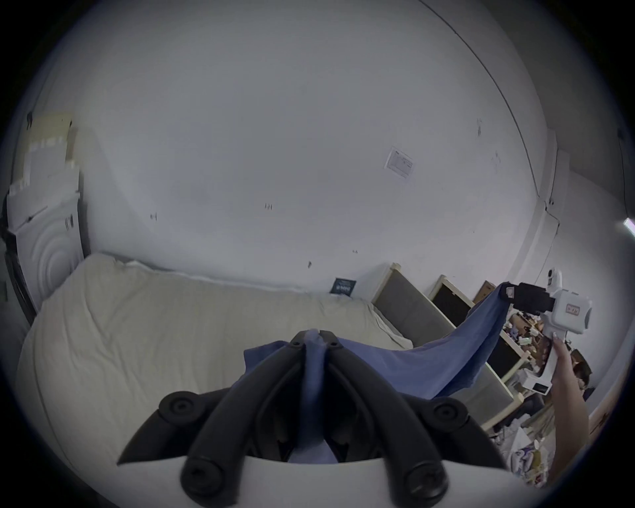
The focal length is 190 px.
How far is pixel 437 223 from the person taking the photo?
1342mm

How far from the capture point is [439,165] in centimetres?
109.7

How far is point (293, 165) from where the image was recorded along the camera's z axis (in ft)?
2.88

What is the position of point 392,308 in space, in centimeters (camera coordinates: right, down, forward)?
(50.4, 36.0, 116.9)

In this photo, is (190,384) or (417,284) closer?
(190,384)

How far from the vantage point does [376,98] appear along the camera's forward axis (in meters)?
0.79

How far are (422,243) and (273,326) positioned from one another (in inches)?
50.28

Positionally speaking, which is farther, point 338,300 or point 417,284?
point 417,284

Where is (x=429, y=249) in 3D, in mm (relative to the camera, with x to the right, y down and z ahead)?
(970, -42, 1449)

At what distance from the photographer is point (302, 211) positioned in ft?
3.30

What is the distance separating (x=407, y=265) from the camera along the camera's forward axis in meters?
1.44

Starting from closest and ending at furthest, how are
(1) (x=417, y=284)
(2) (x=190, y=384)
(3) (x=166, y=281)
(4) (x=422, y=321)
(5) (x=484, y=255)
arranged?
(2) (x=190, y=384) → (3) (x=166, y=281) → (4) (x=422, y=321) → (1) (x=417, y=284) → (5) (x=484, y=255)

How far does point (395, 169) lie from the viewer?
1032 mm

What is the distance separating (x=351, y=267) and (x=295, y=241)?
1.452ft

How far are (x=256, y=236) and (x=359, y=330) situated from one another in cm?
78.1

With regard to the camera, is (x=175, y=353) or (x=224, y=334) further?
(x=224, y=334)

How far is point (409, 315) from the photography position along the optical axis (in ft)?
3.35

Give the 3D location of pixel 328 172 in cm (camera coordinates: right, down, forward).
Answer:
(5.9, -44.2, 94.2)

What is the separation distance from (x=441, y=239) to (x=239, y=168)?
64.71 inches

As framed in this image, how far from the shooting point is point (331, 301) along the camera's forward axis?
3.910 feet

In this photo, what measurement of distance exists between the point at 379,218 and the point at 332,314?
67.1cm

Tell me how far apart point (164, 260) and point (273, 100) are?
1055mm

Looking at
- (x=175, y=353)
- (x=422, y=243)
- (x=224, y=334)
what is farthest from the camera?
(x=422, y=243)
